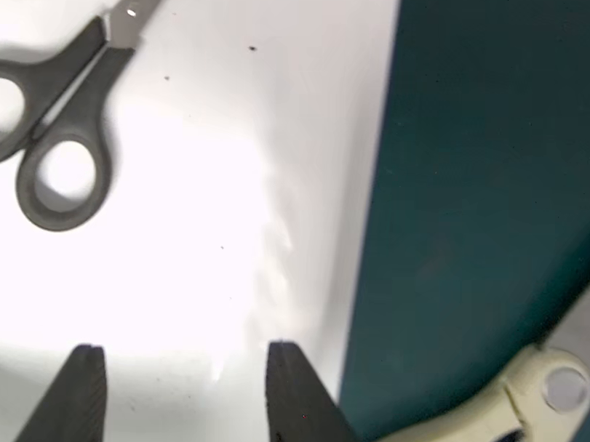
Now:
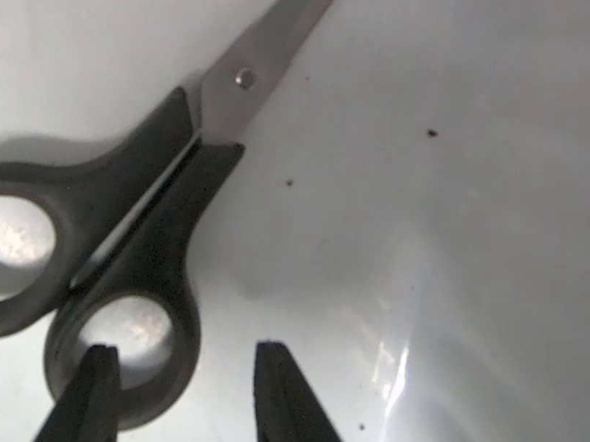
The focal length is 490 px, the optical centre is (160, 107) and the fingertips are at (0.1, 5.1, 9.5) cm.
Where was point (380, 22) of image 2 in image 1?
out of view
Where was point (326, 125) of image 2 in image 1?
[188, 42]
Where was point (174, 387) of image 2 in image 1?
[93, 202]
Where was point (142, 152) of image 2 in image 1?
[74, 52]
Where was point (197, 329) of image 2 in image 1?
[110, 166]
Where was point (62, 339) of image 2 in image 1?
[27, 168]
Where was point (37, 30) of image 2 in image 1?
out of view
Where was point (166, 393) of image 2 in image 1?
[89, 206]
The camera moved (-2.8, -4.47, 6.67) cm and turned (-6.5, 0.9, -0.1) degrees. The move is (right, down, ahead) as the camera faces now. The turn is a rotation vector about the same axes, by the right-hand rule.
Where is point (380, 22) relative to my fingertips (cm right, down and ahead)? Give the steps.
Match in image 1: out of view, so can't triangulate
Estimated depth ≈ 10.1 cm
Right of the camera ≈ 4.5 cm
Down from the camera ≈ -1.6 cm
Offset = (right, down, depth) - fingertips = (4.5, -1.6, 10.1) - (0.1, 5.1, 9.5) = (4.4, -6.7, 0.6) cm
Is that point where the fingertips would close? no
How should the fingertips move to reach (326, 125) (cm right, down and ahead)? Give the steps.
Match in image 1: (188, 42)
Lens distortion: small
With the camera's turn undone = (188, 42) rotated by (6.5, -0.9, 0.1) degrees = (181, -16)
Disparity in x = 181 - 326 = -145 px
Pixels from centre = 181 - 160 = 21 px
Depth = (focal length * move right - pixels from centre * move ahead) / disparity = (490 * (-2.8) - 21 * 6.67) / (-145) = (-1372 - 140.07) / (-145) = -1512.07 / (-145) = 10.4 cm
Right of the camera = (x - centre x) * depth / focal length = (326 - 160) * 10.4 / 490 = 3.5 cm
Down from the camera = (y - centre y) * depth / focal length = (125 - 107) * 10.4 / 490 = 0.4 cm
Offset = (right, down, depth) - fingertips = (3.5, 0.4, 10.4) - (0.1, 5.1, 9.5) = (3.4, -4.7, 0.9) cm
Is that point where the fingertips would close? no
